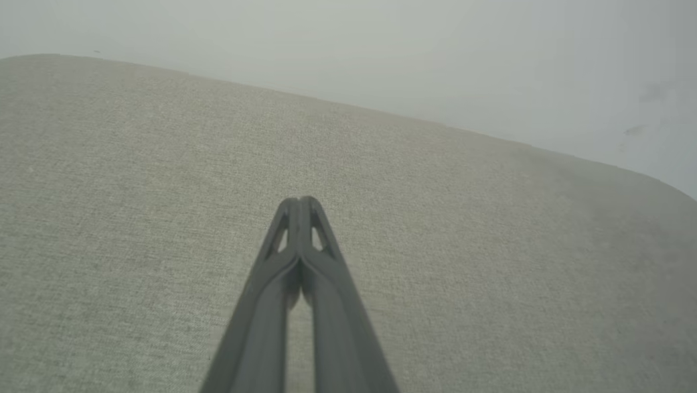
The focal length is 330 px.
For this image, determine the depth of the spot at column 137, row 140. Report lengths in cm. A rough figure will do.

27 centimetres.

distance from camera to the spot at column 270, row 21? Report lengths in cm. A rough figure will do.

55 centimetres.

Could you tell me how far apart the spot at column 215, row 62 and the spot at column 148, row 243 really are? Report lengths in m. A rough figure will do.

0.50 metres.

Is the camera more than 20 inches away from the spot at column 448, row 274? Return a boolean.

False

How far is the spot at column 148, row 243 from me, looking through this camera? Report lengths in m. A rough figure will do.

0.20 metres.

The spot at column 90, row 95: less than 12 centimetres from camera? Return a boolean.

False

